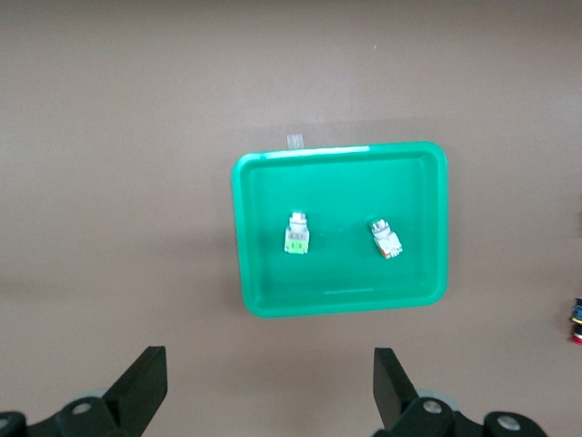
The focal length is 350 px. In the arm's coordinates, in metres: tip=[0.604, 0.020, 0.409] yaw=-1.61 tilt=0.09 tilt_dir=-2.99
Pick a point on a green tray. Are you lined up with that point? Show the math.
Green tray: at (341, 151)
Spot straight below the gripper: (283, 216)
Error right in the image: about 0.092 m
Error up in the image: about 0.101 m
Image right, in the arm's axes = (cos(yaw), sin(yaw)) = (cos(-1.61), sin(-1.61)) = (-0.039, -0.999)
Image up, in the arm's axes = (-sin(yaw), cos(yaw)) = (0.999, -0.039)
Move = error right * image right + error up * image up = 0.092 * (-0.039, -0.999) + 0.101 * (0.999, -0.039) = (0.097, -0.096) m
Goal = tip + move = (0.604, 0.020) + (0.097, -0.096) = (0.701, -0.076) m
Length of the move = sqrt(0.097^2 + (-0.096)^2) = 0.136 m
Lined up (within 0.02 m)? 0.136 >= 0.02, so no
